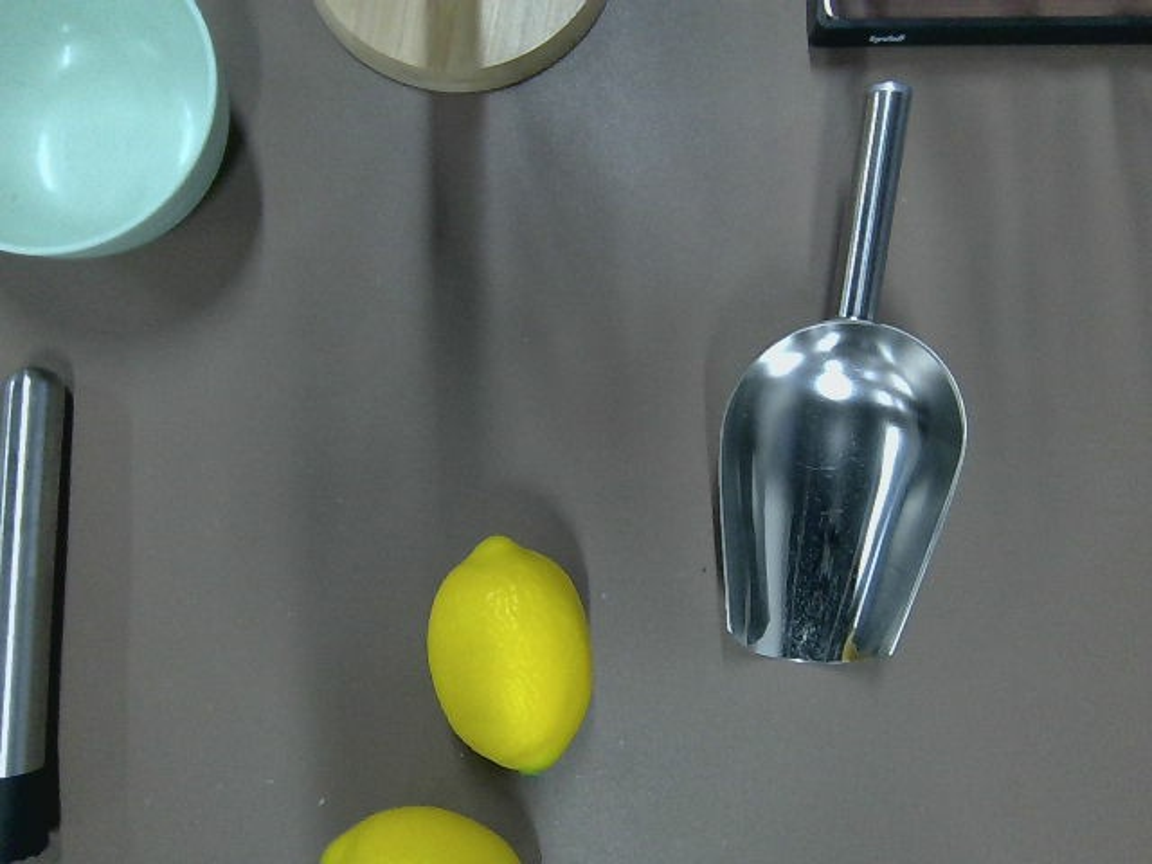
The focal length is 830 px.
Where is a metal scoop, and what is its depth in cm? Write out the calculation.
Location: (846, 431)
Edges: (769, 347), (963, 415)
Apparent size = sqrt((963 - 769)^2 + (415 - 347)^2) = 206 px
True size ≈ 8.0 cm
Distance = focal length * true size / apparent size = 830 * 8.0 / 206 = 32.2 cm
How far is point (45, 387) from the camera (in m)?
0.363
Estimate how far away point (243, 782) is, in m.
0.367
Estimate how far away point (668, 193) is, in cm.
38.0
